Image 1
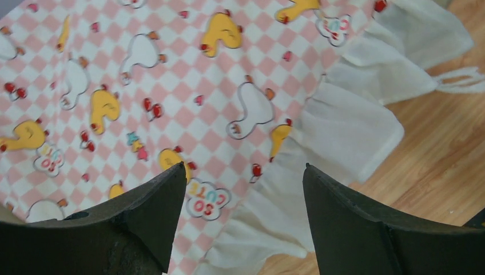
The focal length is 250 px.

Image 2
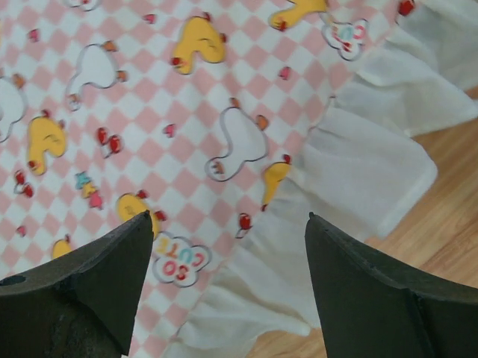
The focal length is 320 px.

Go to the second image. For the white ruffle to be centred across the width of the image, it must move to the left.
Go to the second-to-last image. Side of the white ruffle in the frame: right.
